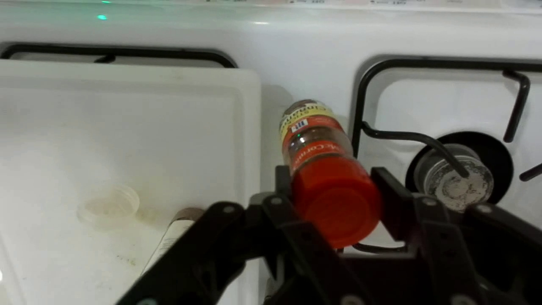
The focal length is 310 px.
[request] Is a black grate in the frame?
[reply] Yes.
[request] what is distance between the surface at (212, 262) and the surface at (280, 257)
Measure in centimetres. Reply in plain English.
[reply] ~2.3 cm
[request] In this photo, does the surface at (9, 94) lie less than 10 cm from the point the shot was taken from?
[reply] No.
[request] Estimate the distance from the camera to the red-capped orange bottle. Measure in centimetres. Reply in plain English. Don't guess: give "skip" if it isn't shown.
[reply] It's about 15.7 cm away.
